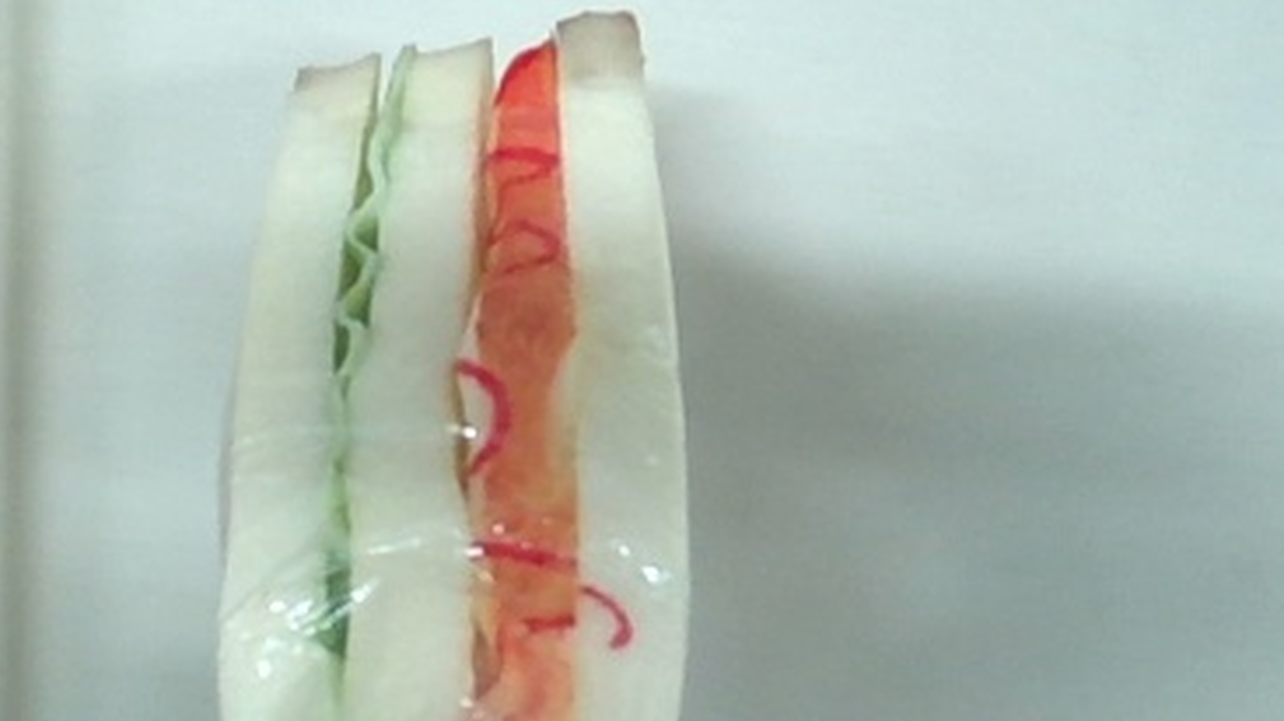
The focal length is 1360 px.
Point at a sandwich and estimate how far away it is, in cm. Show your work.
Position in the image: (456, 617)
Opposite edges: (218, 645), (683, 645)
Size in pixels = 683 − 218 = 465 px
True size ≈ 4.7 cm
Distance from the camera = focal length × true size / size in pixels = 1360 × 4.7 / 465 = 13.7 cm
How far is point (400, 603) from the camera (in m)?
0.134
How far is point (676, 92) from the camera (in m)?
0.228
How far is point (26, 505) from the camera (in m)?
0.253
